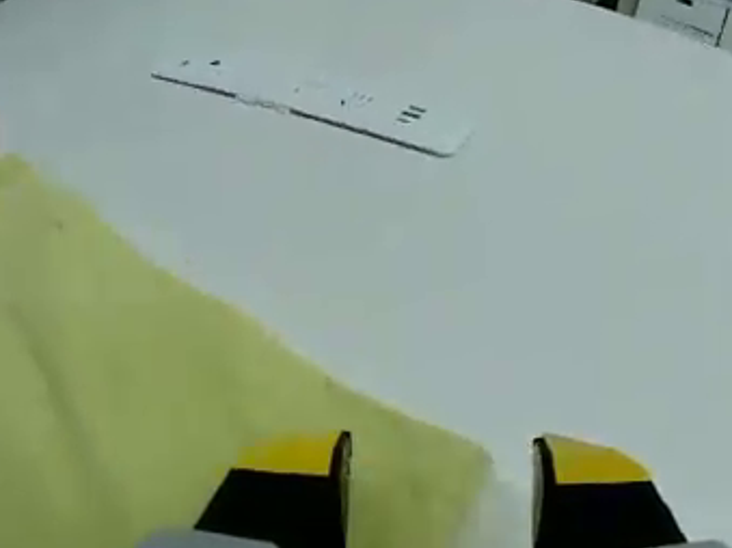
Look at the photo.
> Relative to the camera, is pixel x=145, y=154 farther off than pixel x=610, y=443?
Yes.
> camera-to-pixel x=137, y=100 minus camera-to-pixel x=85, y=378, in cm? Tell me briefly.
Pixel x=137, y=100 is 17.5cm farther back.
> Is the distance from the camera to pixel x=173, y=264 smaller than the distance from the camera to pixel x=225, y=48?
Yes.
